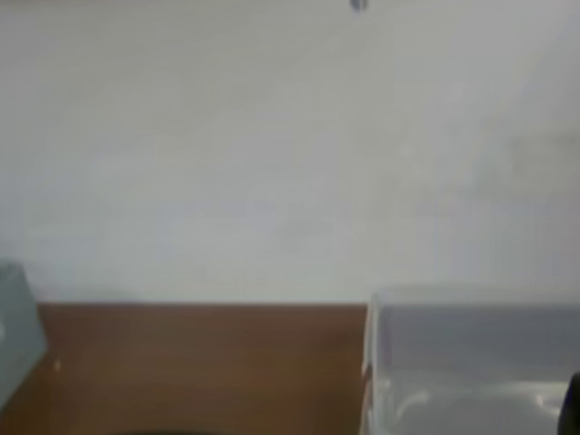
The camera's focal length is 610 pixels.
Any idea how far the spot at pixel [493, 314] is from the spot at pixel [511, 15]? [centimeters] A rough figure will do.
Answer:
28
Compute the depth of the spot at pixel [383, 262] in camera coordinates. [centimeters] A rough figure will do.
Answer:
68
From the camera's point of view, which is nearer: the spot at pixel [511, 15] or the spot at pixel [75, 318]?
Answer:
spot at pixel [511, 15]
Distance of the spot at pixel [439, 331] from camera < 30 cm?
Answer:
Nope.
